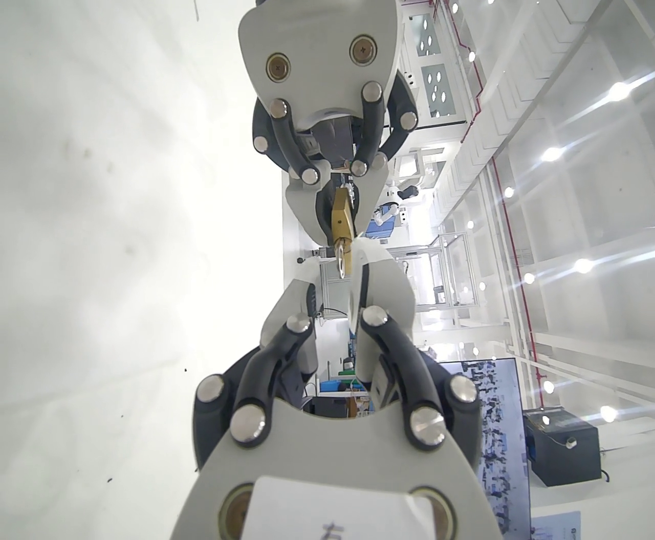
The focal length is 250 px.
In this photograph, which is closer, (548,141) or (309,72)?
(309,72)

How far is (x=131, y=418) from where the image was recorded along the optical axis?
0.577 ft

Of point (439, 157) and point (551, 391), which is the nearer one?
point (551, 391)

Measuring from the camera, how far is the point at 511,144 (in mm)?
4146

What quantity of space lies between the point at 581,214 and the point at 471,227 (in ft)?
7.99

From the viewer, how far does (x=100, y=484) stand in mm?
143

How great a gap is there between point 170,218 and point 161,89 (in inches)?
5.15

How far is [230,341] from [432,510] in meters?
0.31

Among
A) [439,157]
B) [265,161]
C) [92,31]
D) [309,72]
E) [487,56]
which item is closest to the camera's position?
[309,72]

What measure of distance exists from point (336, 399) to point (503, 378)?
137.4cm

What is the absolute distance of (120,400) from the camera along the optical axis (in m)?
0.17

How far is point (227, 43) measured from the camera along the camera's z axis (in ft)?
1.16

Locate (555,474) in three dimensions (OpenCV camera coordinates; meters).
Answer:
(2.077, 2.035, 2.064)

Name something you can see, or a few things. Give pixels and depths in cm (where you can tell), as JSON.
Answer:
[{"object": "small flat silver key", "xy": [340, 259]}, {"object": "small brass padlock", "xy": [342, 217], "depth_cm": 13.2}]

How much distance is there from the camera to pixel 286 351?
0.262 feet

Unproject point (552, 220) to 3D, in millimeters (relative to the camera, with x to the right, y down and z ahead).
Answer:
(3208, -566, 3489)

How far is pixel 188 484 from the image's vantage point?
0.22 metres

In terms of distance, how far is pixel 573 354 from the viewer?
329.6cm
